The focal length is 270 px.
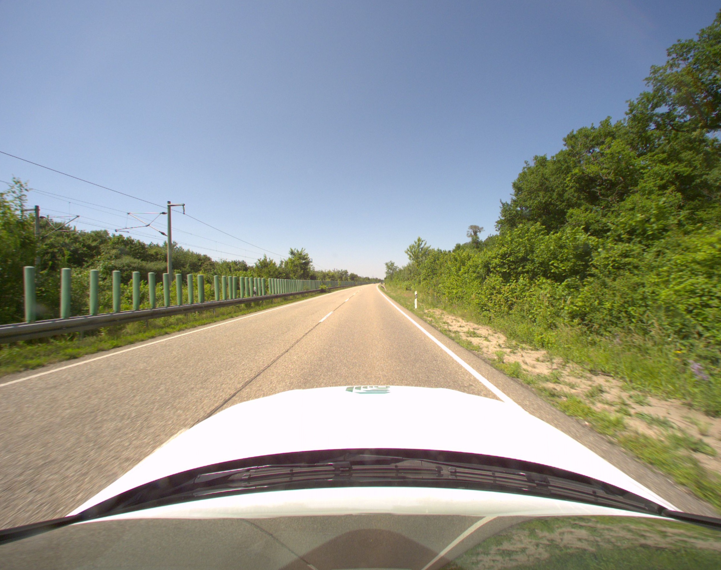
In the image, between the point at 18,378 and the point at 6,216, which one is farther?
the point at 6,216

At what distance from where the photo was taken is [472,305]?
13.9m

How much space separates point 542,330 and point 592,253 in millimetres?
2277

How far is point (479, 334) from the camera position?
841 centimetres

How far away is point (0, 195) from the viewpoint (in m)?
8.23

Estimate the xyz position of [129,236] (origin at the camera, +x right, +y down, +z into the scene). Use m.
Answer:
(-41.28, -8.52, 49.15)

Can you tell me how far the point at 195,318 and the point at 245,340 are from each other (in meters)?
5.27

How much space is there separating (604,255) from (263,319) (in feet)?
37.3

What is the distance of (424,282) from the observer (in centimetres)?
2666

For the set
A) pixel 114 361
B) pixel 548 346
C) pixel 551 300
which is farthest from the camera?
pixel 551 300

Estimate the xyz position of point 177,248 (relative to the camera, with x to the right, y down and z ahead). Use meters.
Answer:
(-40.36, -7.84, 60.52)

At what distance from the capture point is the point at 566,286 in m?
8.29

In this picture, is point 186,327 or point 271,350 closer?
point 271,350

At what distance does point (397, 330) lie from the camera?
8729 millimetres

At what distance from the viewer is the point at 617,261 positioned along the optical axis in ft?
20.2

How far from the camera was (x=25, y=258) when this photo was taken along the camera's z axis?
25.9ft

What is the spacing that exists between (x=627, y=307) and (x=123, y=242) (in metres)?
61.6

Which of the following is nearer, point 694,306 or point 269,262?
point 694,306

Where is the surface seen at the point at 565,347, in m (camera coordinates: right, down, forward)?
(4.80, 1.43, 6.32)

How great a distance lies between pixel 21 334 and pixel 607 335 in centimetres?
1161

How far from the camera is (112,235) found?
5147 cm

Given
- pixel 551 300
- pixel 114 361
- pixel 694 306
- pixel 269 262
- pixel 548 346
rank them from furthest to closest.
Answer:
pixel 269 262, pixel 551 300, pixel 548 346, pixel 114 361, pixel 694 306

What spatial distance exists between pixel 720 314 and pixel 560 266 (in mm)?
4856
